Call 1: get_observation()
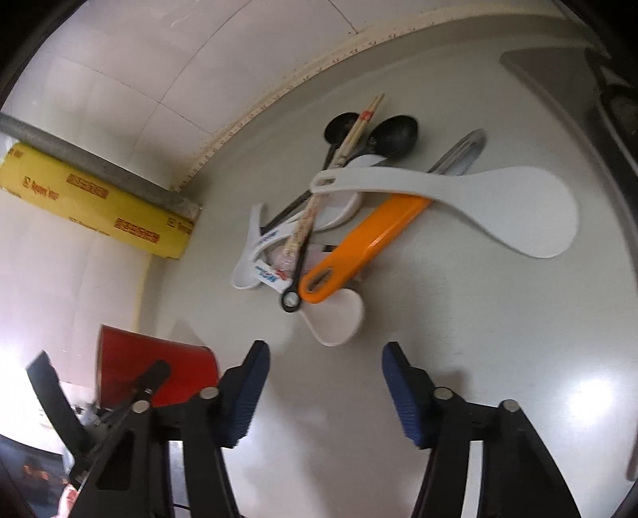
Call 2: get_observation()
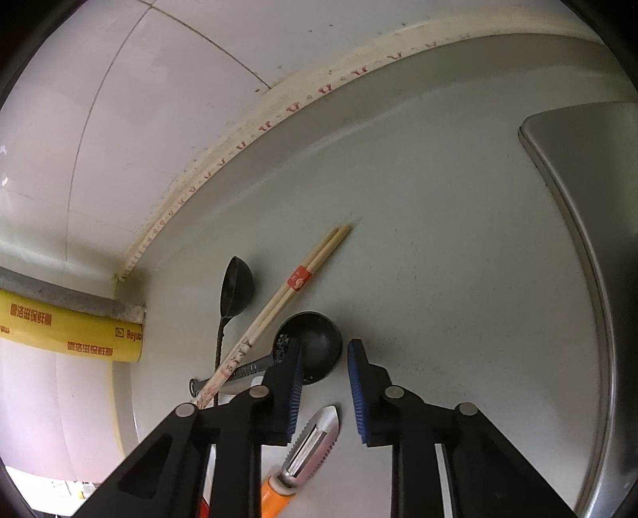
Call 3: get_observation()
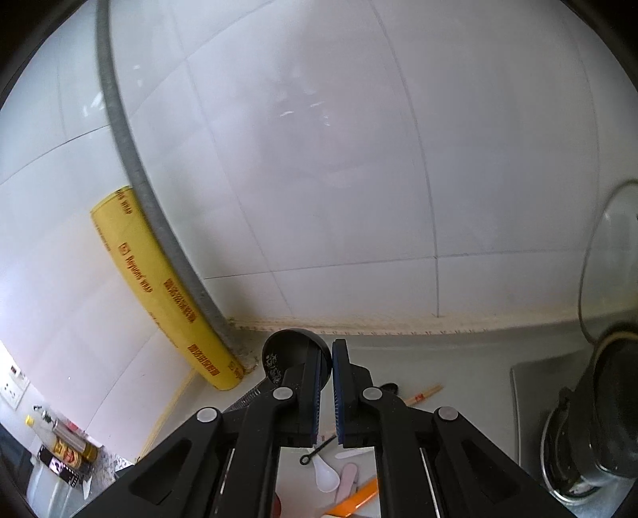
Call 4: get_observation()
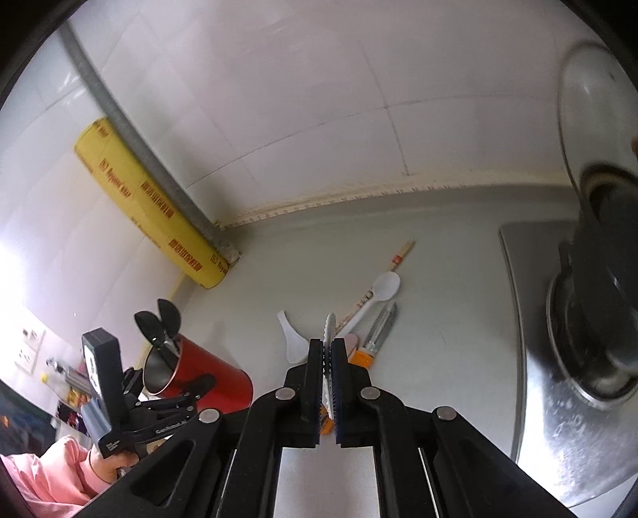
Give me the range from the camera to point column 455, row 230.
About 34.7 cm
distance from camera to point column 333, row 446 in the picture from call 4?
About 23.9 cm
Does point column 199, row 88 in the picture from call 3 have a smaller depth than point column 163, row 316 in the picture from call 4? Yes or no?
No
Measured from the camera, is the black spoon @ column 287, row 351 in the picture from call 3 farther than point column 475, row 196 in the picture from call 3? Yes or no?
No
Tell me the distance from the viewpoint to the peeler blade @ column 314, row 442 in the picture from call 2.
About 13.1 cm
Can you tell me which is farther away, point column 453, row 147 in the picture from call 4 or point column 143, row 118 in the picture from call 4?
Point column 143, row 118 in the picture from call 4
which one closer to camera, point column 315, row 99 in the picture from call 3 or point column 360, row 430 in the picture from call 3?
Point column 360, row 430 in the picture from call 3
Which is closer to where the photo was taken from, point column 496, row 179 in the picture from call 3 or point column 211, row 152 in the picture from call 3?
Point column 496, row 179 in the picture from call 3
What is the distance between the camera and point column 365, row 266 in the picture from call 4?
About 38.3 cm
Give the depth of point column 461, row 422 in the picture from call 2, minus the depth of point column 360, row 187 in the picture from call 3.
-26.5 cm
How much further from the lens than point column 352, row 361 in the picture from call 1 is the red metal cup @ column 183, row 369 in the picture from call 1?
About 4.5 cm
